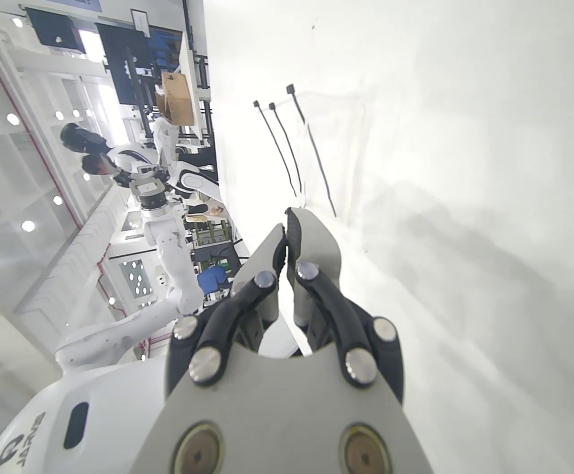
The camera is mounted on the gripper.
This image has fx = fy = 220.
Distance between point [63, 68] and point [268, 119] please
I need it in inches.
254.1
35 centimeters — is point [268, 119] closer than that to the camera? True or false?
True
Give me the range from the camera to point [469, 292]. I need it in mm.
100
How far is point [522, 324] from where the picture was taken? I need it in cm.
8.4
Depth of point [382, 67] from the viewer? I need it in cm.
11.6
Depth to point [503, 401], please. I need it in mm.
95
